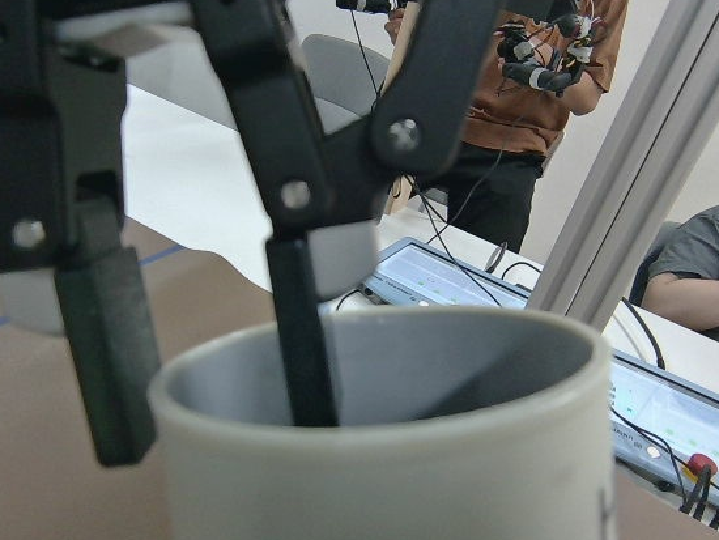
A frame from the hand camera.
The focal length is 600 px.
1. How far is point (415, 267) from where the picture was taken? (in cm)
approx. 98.0 cm
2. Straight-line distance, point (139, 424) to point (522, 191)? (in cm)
approx. 149.3 cm
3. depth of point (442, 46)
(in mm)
approx. 101 mm
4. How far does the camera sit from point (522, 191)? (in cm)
approx. 153.0 cm
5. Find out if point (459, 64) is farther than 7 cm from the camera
yes
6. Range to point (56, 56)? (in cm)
approx. 10.7 cm
